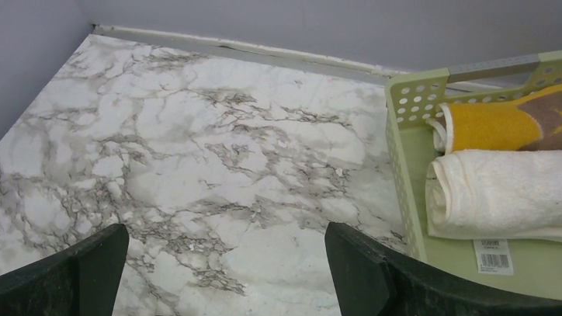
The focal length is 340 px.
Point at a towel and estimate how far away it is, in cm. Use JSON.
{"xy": [497, 192], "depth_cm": 29.5}
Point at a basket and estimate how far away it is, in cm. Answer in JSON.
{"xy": [414, 89], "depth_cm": 35.9}
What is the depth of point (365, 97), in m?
0.455
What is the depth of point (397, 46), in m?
0.436
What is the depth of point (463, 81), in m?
0.371
